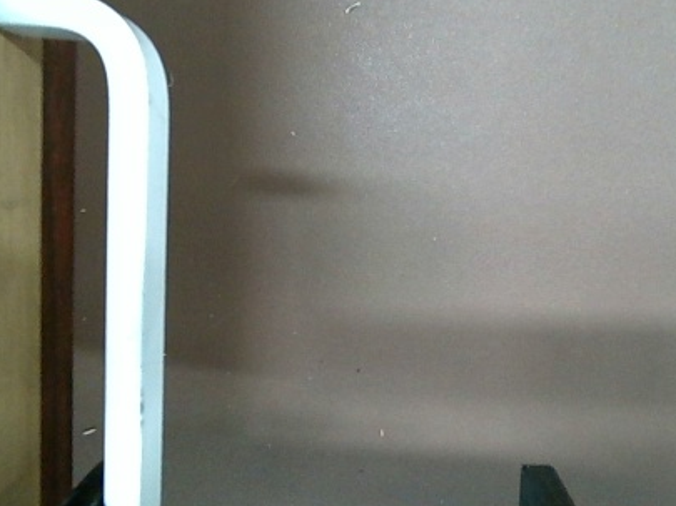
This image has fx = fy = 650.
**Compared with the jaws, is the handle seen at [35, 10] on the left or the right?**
That's left.

